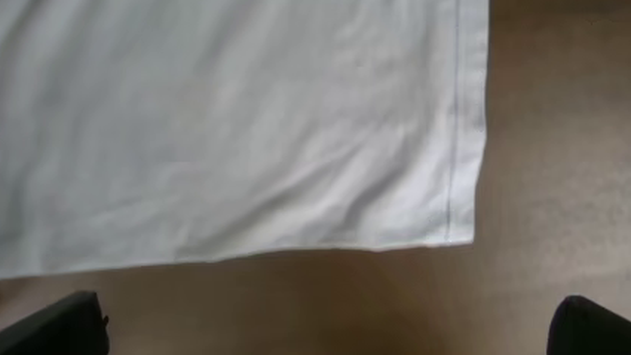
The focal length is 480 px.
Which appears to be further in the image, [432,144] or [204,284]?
[204,284]

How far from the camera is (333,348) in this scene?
0.385 meters

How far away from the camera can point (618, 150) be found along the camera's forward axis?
0.319 m

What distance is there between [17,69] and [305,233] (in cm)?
22.5

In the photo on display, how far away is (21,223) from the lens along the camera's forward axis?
36.0 cm

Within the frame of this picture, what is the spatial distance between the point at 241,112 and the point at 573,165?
0.752ft

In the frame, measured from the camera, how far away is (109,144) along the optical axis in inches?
13.21

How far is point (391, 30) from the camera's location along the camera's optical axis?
0.300 metres

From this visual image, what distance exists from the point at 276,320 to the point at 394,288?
93mm

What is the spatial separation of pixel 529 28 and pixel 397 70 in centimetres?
8.7

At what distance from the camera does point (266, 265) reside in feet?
1.188

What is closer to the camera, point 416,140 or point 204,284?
point 416,140

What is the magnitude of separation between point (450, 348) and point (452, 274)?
0.066 metres

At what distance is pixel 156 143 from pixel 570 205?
29.2cm

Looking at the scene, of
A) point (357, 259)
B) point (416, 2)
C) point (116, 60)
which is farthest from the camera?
point (357, 259)

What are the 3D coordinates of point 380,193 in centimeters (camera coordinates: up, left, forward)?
(-1.1, -4.6, 33.8)

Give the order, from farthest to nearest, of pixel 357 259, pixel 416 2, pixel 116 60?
pixel 357 259
pixel 116 60
pixel 416 2

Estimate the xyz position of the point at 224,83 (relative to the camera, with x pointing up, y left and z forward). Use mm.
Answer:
(62, 60, 317)

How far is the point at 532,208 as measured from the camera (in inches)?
13.24

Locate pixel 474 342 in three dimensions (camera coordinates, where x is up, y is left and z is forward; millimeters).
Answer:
(-127, -123, 377)

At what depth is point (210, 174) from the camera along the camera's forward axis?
0.339 metres

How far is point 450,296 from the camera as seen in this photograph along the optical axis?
36.4 centimetres
